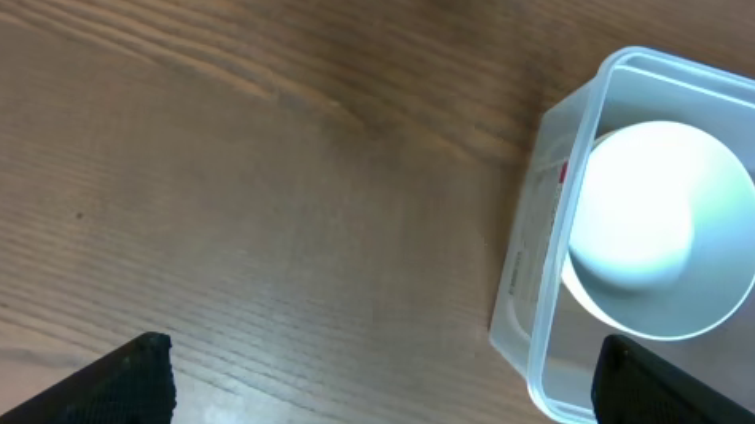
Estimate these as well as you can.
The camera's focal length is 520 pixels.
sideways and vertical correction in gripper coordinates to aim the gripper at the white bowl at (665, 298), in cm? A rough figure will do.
Right: 17 cm; down: 13 cm

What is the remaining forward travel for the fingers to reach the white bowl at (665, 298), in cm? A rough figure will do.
Approximately 17 cm

